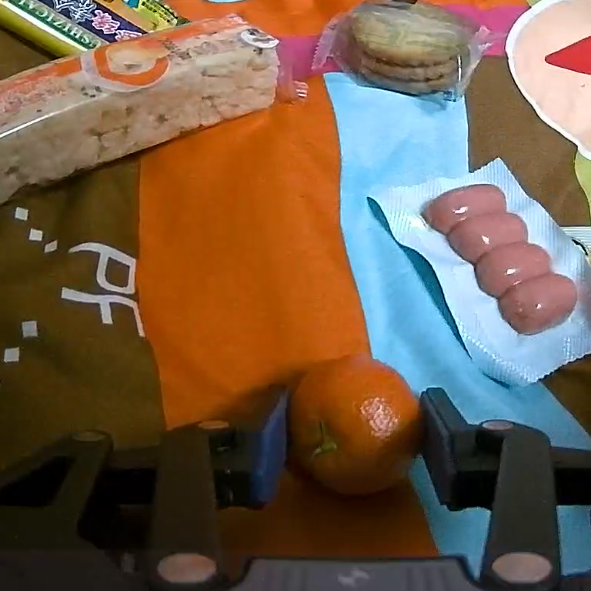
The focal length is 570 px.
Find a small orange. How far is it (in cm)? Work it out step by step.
Pixel: (352, 412)
Edge pixels: (353, 356), (357, 494)
Span in pixels = sqrt((357 - 353)^2 + (494 - 356)^2) = 138 px
True span: about 3.4 cm
Distance from the camera = focal length * true span / span in pixels = 570 * 3.4 / 138 = 14.0 cm
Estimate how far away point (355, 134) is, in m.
0.211
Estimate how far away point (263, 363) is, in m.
0.162
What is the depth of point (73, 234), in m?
0.164
